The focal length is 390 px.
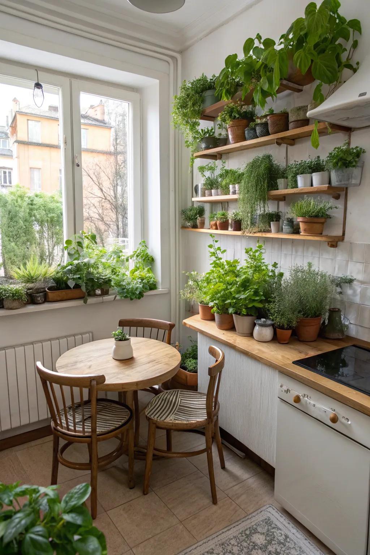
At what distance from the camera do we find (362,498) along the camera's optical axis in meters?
1.62

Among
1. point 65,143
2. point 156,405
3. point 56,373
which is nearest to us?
point 56,373

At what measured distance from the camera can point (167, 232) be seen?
137 inches

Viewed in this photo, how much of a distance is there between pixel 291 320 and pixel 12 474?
2.00 meters

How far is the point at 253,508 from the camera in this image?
215cm

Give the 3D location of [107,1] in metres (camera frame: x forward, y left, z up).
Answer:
(2.76, 0.55, 1.97)

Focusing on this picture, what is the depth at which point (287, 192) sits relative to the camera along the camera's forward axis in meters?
2.34

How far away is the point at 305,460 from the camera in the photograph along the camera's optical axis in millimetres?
1902

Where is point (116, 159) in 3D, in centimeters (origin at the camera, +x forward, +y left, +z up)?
(342, 61, 104)

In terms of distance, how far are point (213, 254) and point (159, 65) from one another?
1701 millimetres

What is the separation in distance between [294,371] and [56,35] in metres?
2.73

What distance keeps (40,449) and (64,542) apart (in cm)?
240

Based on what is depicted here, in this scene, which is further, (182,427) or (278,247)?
(278,247)

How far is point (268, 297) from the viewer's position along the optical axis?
8.25 ft

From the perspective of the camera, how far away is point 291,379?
1956 millimetres

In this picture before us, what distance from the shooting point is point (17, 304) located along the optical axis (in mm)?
2660

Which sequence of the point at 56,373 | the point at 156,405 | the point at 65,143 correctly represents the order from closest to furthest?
the point at 56,373 → the point at 156,405 → the point at 65,143

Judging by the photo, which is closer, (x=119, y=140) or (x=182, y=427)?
(x=182, y=427)

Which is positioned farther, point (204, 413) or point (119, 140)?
point (119, 140)

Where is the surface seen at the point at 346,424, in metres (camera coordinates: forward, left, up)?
(1.67, -0.70, -0.63)

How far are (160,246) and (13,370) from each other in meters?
1.54

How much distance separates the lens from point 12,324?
2.71m

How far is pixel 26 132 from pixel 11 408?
203cm
